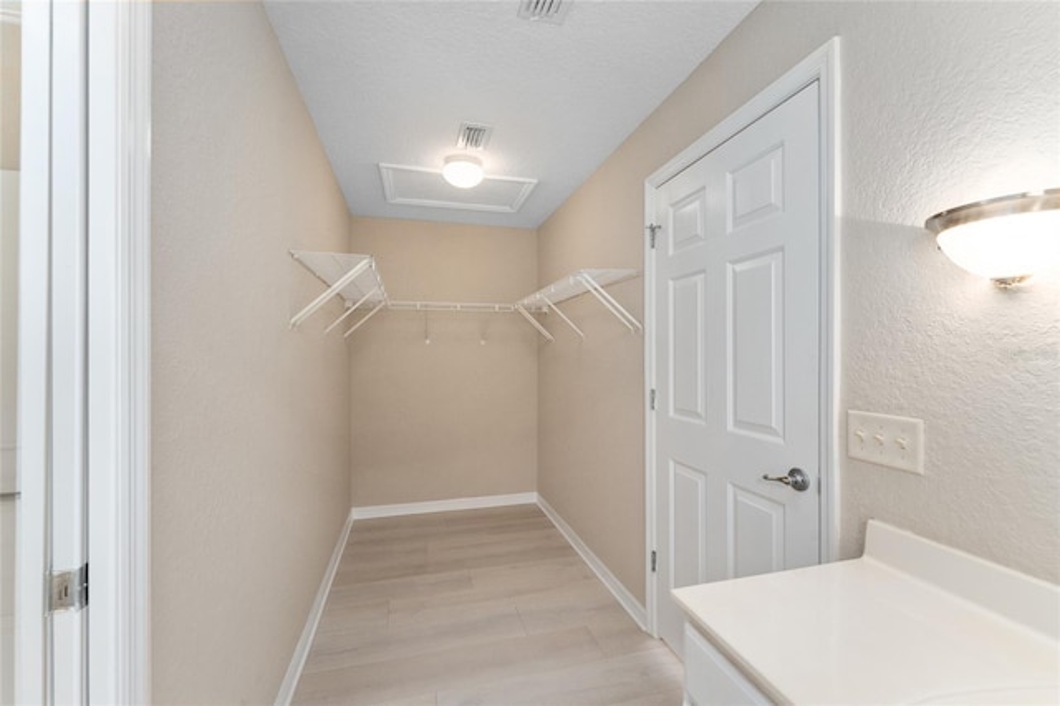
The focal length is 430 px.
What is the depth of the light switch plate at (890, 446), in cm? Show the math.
Edges: (846, 437), (925, 447)
Physical span ≈ 19.5 cm
Span in pixels = √((925 − 846)² + (447 − 437)²) = 80 px
Distance from the camera = focal length × physical span / span in pixels = 430 × 19.5 / 80 = 104.8 cm
